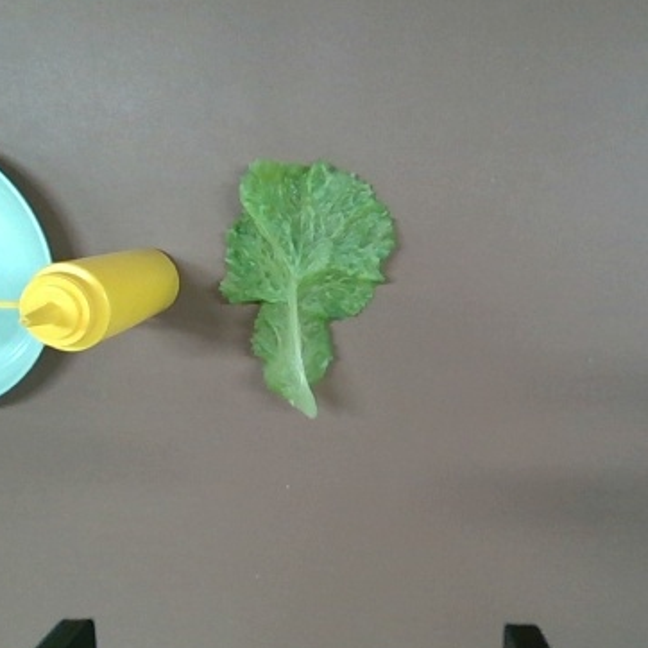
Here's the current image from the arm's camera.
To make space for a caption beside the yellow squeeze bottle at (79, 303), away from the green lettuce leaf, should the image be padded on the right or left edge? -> Left.
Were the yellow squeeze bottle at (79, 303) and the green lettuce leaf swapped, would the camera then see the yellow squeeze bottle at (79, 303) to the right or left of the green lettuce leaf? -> Right.
